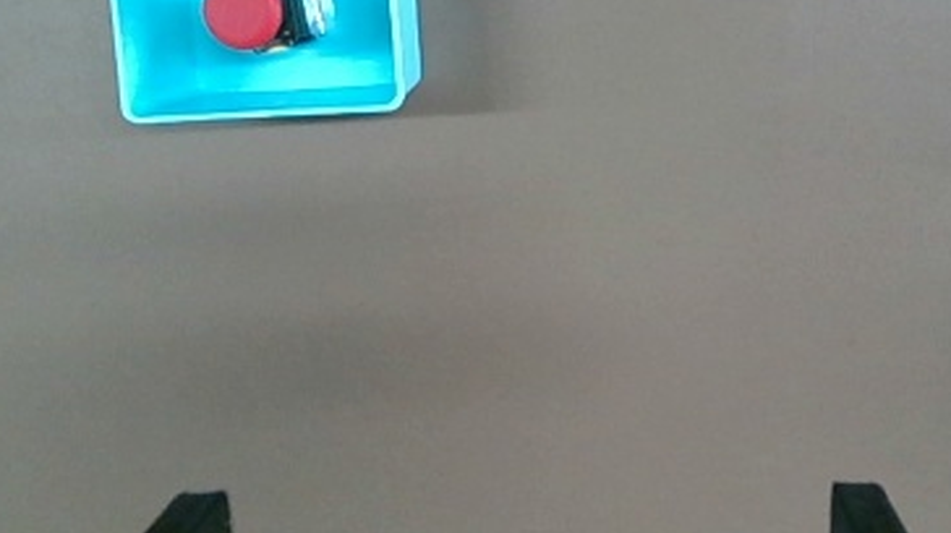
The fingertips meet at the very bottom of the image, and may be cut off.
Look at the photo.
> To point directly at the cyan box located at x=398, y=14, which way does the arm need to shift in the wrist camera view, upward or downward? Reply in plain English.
Needs to go up.
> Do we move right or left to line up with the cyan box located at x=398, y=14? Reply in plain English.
From what I can see, left.
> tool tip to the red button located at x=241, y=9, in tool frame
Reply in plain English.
Go 0.164 metres to the left, 0.091 metres up and 0.334 metres forward.
